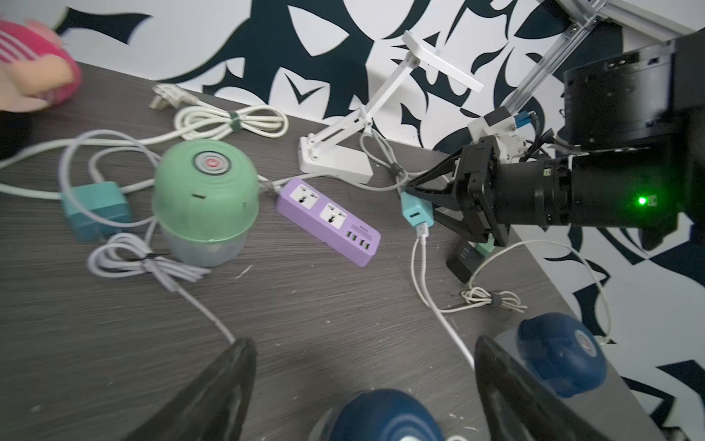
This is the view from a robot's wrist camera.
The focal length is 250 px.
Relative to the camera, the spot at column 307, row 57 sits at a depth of 0.492 m.
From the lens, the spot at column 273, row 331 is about 0.265 m away.
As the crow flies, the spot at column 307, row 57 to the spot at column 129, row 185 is 0.372 m.
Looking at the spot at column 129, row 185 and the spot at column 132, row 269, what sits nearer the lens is the spot at column 132, row 269.
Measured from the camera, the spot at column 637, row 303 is 0.523 m away.
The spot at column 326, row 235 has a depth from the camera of 0.354 m.
